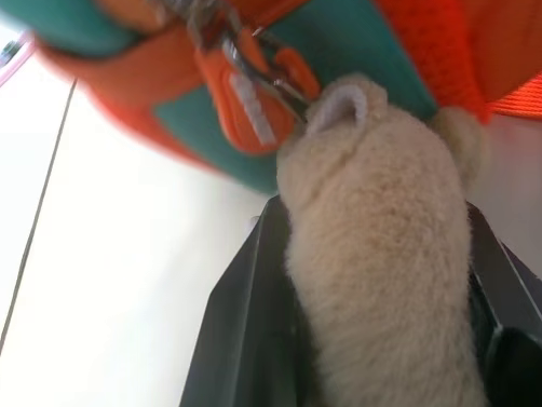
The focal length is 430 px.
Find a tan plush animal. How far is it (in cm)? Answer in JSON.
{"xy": [381, 265], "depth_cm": 5.4}
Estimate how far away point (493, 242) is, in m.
0.071
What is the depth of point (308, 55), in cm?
7.5
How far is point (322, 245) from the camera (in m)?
0.058
